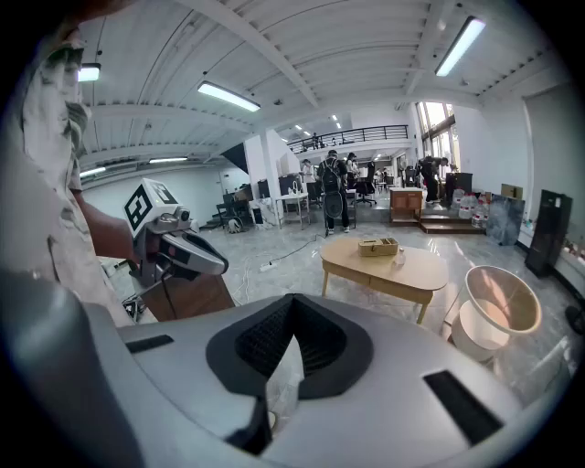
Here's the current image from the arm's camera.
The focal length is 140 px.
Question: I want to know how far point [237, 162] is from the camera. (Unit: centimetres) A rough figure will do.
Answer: I'd say 492 centimetres.

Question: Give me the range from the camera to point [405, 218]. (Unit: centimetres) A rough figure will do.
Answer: Somewhere near 266 centimetres.

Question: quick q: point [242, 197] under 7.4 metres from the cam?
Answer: yes

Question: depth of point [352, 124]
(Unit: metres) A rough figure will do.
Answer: Point [352, 124] sits about 6.24 metres away.

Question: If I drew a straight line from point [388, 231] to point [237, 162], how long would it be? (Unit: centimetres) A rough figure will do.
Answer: Just about 550 centimetres.

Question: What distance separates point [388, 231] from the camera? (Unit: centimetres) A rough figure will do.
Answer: Estimated at 248 centimetres.

